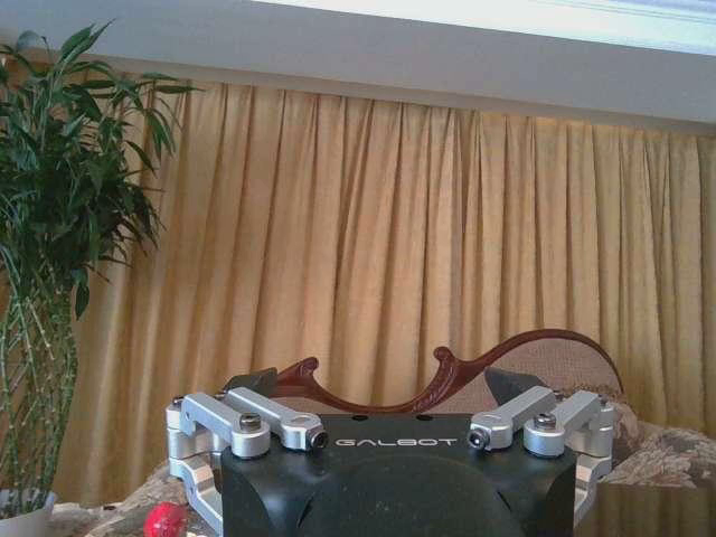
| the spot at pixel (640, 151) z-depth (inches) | 106.2 |
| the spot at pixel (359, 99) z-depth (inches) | 99.9 |
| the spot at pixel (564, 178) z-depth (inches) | 103.3 |
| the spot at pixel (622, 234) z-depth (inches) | 103.2 |
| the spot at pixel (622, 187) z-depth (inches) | 104.8 |
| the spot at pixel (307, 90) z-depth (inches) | 98.0 |
